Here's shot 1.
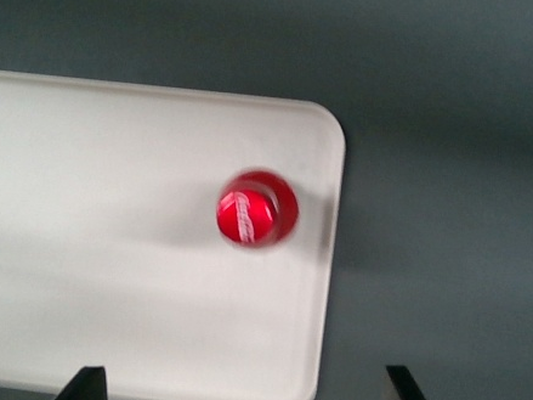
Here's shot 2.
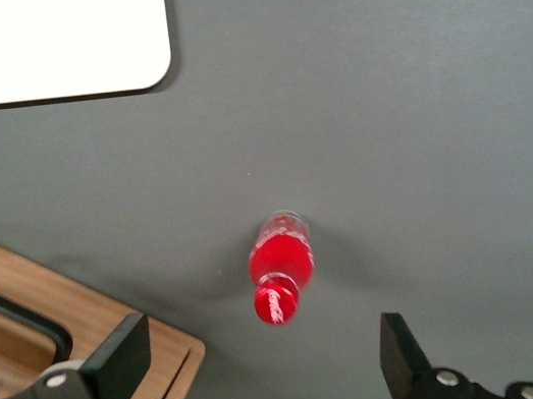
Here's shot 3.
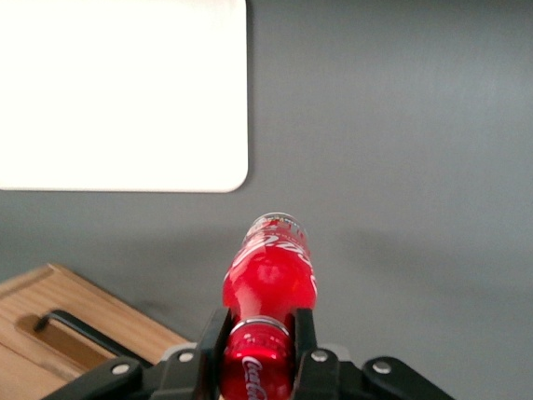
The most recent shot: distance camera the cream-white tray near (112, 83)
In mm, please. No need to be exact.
486 millimetres
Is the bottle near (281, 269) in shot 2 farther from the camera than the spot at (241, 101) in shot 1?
no
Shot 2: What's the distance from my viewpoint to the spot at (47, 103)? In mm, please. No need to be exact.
412 millimetres
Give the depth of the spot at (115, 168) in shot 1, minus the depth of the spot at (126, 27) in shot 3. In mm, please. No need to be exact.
-65 millimetres
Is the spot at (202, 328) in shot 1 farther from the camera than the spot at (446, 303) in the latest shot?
no
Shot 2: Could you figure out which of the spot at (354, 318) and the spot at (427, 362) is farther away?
the spot at (354, 318)
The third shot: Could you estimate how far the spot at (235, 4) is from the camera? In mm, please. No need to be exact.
459 millimetres
